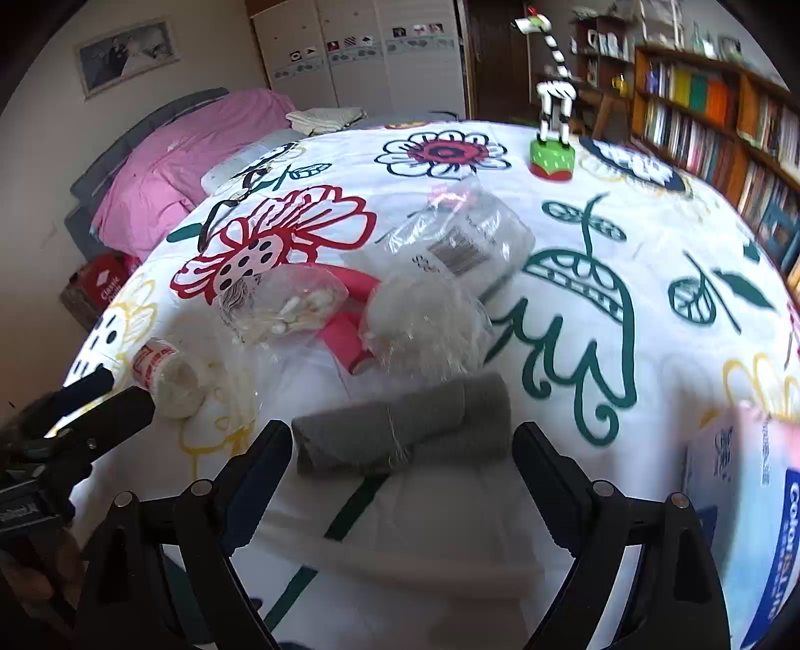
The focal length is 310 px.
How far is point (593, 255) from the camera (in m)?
0.17
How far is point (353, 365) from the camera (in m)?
0.12
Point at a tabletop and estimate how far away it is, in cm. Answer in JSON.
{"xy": [650, 310], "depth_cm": 13.8}
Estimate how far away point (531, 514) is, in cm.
9.7
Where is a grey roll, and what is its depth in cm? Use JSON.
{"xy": [400, 430], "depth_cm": 10.5}
